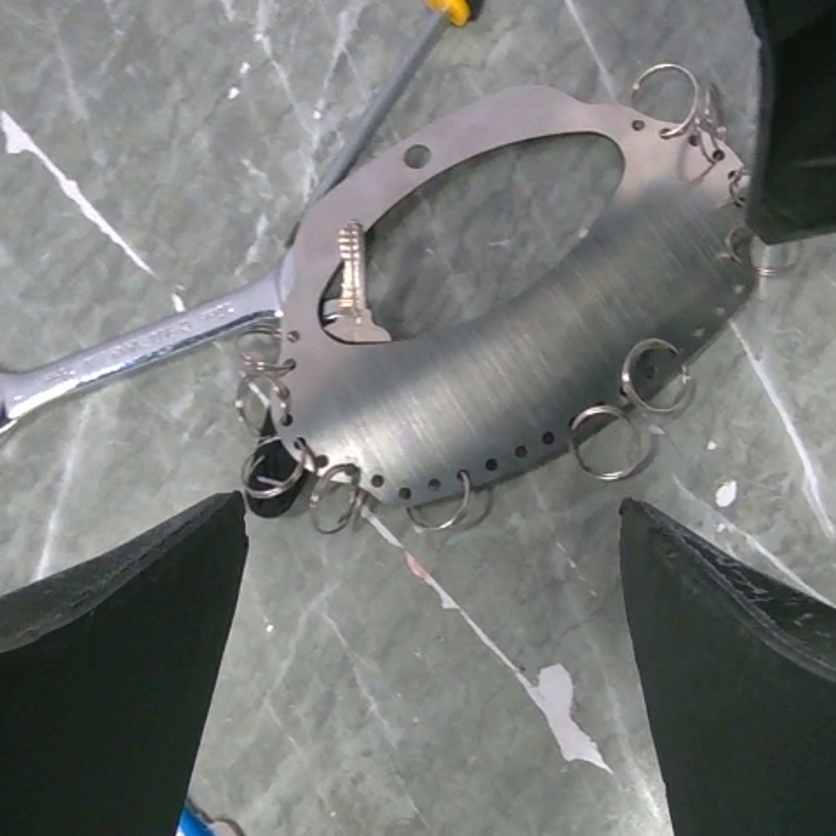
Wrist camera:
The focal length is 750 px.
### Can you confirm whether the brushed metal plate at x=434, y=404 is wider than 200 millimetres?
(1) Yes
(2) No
2

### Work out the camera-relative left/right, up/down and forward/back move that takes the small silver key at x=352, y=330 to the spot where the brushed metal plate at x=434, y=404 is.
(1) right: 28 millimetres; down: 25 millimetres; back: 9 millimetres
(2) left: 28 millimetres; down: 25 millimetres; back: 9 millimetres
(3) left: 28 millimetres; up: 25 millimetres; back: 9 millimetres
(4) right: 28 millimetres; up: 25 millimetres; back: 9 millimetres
1

